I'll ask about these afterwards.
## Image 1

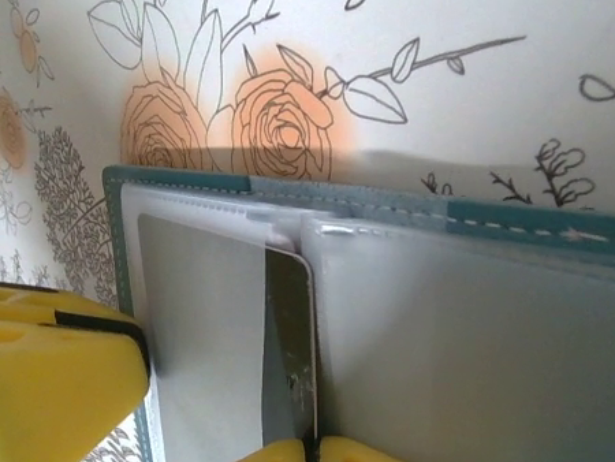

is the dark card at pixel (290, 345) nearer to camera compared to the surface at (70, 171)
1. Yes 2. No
1
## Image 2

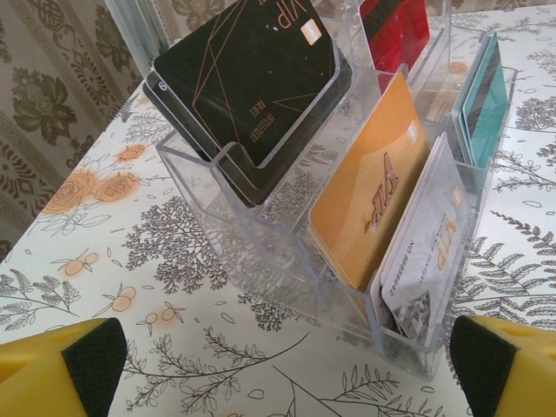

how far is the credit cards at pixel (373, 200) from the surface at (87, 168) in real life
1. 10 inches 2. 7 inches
1
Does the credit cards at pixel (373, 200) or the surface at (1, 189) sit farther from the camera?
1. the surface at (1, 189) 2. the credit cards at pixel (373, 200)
1
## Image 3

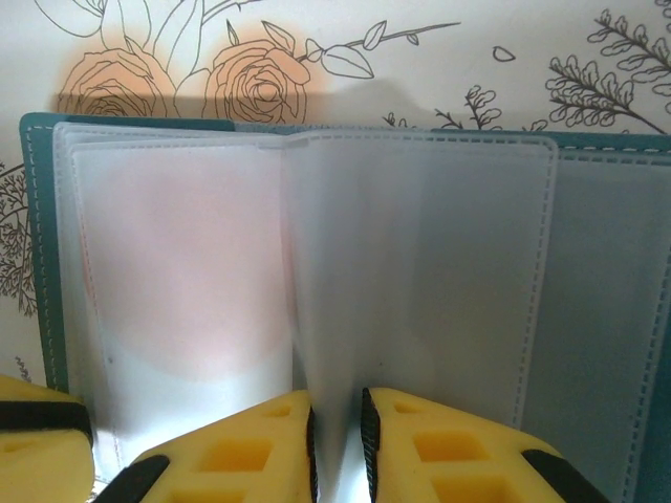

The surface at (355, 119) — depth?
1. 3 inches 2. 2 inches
1
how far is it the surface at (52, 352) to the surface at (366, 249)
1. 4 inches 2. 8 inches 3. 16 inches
1
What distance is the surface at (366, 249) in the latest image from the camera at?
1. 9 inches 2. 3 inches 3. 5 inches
2
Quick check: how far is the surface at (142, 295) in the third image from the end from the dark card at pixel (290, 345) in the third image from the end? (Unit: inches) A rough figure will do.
2 inches.
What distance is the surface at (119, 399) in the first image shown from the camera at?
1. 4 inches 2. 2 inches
1
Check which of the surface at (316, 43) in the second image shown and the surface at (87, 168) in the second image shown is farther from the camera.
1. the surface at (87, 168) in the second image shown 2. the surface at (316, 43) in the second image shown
1
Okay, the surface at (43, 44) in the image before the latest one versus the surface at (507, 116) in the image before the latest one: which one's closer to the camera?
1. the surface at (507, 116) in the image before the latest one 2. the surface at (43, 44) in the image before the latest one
1
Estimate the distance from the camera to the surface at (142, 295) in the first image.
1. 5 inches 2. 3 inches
1
